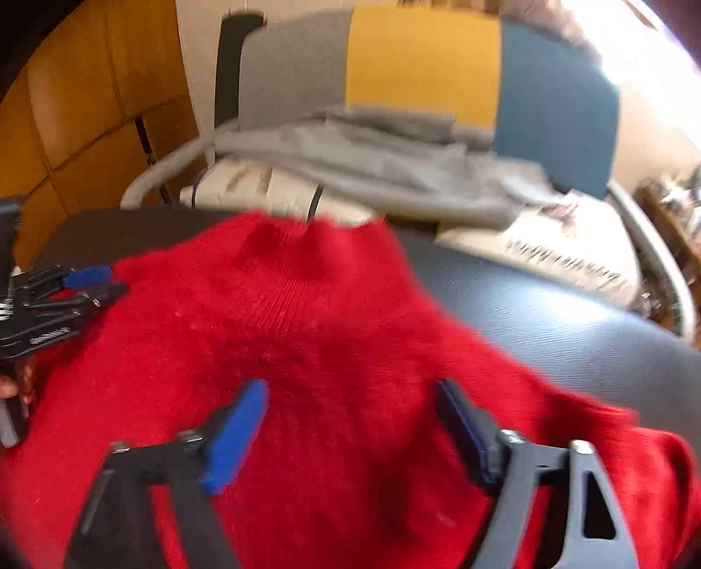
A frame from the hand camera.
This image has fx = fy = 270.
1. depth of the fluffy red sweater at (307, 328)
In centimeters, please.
Roughly 15.0 cm from the viewpoint.
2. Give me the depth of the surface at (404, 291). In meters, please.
The surface at (404, 291) sits about 0.166 m away.
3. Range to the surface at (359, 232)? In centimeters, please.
Its depth is about 19.7 cm.
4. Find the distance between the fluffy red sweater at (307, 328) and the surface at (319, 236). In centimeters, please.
7.2 cm or so.
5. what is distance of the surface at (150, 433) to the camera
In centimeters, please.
Estimated at 10.8 cm.
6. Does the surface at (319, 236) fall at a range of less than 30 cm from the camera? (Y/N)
Y
